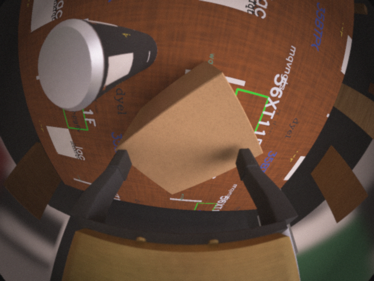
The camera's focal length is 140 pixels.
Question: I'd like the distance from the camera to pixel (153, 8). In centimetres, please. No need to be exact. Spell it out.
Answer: twelve centimetres

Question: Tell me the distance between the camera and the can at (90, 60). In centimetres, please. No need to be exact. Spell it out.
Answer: five centimetres

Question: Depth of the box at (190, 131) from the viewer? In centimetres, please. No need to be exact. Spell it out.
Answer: eleven centimetres

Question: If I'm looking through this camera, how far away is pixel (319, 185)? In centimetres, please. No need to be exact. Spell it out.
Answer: one hundred forty centimetres

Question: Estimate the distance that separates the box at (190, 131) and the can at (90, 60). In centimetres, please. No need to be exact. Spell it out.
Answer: eight centimetres

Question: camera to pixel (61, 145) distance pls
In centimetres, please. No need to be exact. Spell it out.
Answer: twenty-five centimetres

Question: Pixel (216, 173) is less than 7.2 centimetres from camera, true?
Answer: no

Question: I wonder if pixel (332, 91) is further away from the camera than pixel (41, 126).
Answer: no

